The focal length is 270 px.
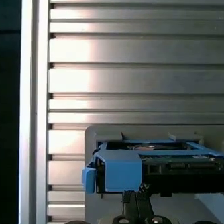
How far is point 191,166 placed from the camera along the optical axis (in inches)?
7.62

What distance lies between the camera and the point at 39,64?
34.5 cm

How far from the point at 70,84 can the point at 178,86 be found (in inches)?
5.57

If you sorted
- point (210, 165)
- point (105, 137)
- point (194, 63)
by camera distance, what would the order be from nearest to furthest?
point (210, 165)
point (105, 137)
point (194, 63)

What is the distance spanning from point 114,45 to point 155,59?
5.6 centimetres

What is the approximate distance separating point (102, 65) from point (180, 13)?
124mm

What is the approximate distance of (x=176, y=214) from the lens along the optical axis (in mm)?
340

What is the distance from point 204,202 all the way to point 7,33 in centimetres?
109.4

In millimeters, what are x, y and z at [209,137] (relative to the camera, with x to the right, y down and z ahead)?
(125, 33, 338)

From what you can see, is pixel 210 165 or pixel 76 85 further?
pixel 76 85

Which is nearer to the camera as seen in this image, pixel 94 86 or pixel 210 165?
pixel 210 165

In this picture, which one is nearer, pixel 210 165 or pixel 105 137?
pixel 210 165

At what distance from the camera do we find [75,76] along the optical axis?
1.134 feet

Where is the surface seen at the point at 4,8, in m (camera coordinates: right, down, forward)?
(-0.467, -0.453, 1.142)

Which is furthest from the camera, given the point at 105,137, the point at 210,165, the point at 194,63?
the point at 194,63

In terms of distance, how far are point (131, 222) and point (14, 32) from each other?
1177 millimetres

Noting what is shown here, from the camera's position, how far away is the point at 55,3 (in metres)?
0.344

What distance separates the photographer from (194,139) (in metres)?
0.311

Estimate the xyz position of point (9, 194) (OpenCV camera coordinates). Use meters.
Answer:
(-0.438, 0.349, 1.157)

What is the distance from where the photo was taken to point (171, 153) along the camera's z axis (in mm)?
227

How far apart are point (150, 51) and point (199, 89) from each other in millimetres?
81

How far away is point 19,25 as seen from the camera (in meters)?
1.136

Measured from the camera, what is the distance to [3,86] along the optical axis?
1.147 m
